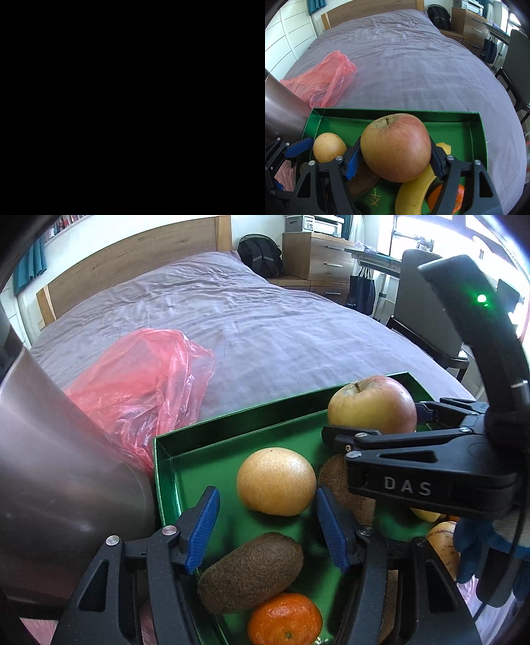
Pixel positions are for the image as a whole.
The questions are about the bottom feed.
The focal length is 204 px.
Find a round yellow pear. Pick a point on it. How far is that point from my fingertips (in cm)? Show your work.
Where the fingertips would meet: at (265, 490), depth ≈ 13.1 cm
Round yellow pear: at (276, 482), depth ≈ 11.0 cm
Forward = object depth − fingertip depth = 11.0 − 13.1 = -2.1 cm
Right of the fingertips ≈ 0.6 cm
Down from the fingertips ≈ -1.1 cm
Straight-line distance = √(forward² + right² + down²) = √((-2.1)² + 0.6² + (-1.1)²) = 2.4 cm
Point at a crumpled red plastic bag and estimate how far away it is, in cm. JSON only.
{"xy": [139, 394], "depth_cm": 20.0}
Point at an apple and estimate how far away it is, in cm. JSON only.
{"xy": [373, 405], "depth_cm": 12.3}
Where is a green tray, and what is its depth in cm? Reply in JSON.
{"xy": [212, 430], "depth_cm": 16.8}
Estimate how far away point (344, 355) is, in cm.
26.2
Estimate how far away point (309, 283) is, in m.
1.158
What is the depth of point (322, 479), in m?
0.136
